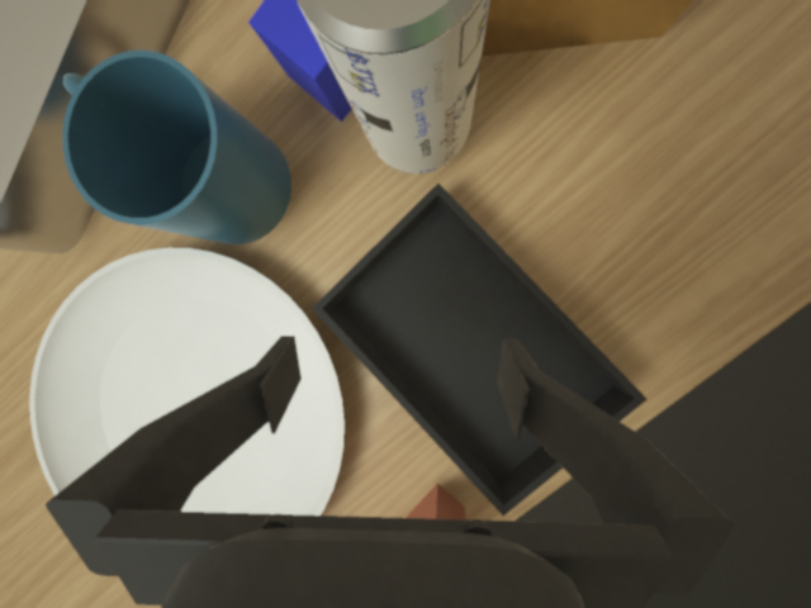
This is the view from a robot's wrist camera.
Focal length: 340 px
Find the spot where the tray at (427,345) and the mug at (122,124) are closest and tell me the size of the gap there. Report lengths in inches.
2.5 in.

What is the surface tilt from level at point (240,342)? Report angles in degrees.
0°.

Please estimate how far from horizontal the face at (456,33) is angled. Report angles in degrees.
90°.

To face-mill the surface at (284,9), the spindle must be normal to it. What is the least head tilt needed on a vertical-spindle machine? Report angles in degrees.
0°.

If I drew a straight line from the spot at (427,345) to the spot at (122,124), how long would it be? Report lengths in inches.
8.4 in.

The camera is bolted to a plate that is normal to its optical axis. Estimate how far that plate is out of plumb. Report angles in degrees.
83°.

